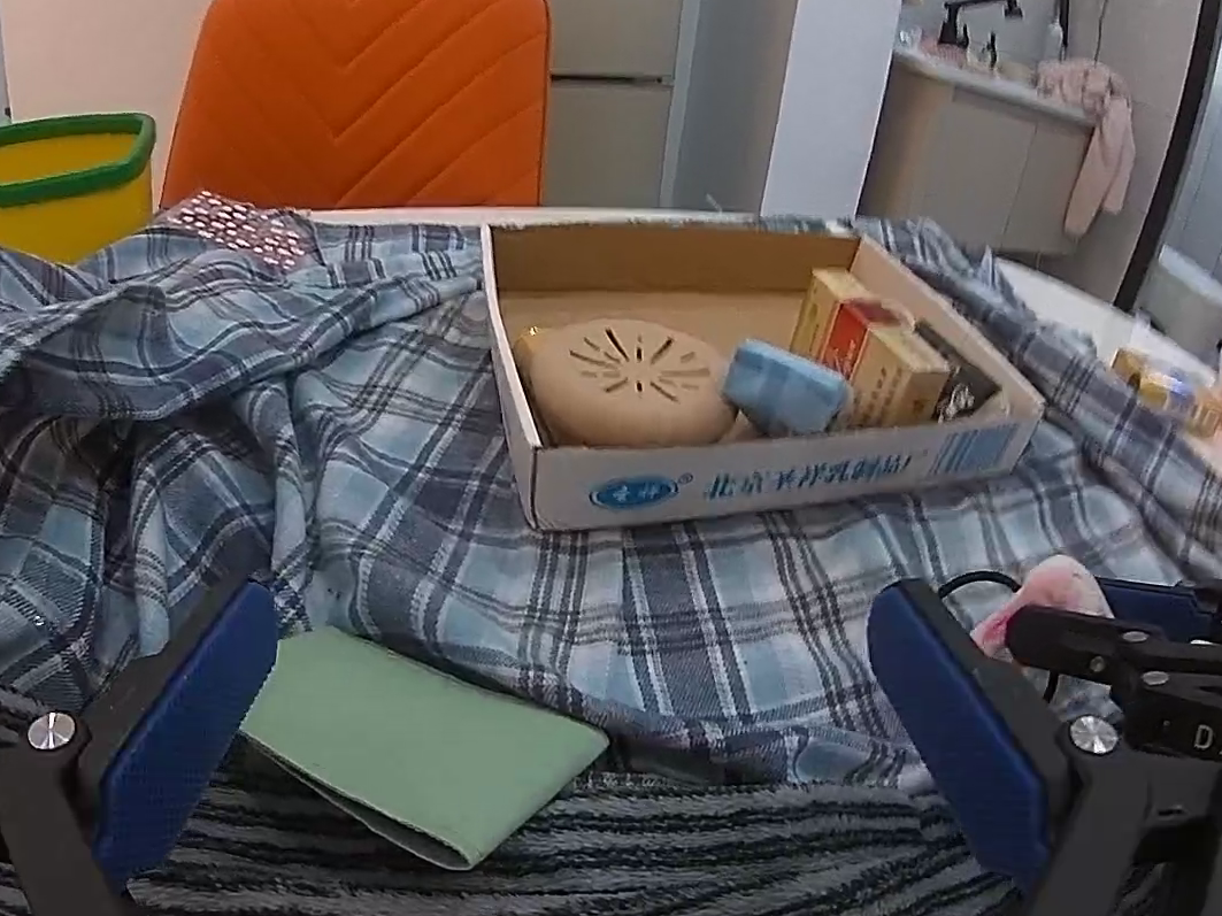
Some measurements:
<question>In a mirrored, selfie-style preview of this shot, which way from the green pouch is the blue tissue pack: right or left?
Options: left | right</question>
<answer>left</answer>
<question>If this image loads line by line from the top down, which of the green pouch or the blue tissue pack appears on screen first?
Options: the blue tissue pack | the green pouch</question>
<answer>the blue tissue pack</answer>
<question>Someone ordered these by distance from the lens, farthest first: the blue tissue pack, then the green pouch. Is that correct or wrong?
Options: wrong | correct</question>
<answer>correct</answer>
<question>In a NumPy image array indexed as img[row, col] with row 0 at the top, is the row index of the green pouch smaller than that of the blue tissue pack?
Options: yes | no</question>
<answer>no</answer>
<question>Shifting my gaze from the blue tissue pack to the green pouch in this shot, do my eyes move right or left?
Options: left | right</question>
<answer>left</answer>
